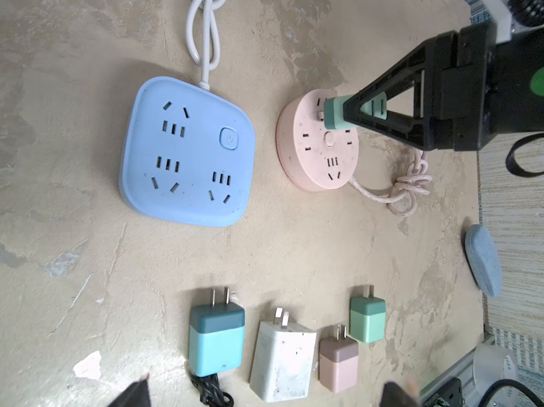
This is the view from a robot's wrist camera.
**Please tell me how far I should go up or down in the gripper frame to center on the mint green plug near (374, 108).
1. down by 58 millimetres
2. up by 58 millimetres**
2

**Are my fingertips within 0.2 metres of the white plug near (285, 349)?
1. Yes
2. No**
1

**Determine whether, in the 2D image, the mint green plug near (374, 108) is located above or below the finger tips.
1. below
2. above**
2

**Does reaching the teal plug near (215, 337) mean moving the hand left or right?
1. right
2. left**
2

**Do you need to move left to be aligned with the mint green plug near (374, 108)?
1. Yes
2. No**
2

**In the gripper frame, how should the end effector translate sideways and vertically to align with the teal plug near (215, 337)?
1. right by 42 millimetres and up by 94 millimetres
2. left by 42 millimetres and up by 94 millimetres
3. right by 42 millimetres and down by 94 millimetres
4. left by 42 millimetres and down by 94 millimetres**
4

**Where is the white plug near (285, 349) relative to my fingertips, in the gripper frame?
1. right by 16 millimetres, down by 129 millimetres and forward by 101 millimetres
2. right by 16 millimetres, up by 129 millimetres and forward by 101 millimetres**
1

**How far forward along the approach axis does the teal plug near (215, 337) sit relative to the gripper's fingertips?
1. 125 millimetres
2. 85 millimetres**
2

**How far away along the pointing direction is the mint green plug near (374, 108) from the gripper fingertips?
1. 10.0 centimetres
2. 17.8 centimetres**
2

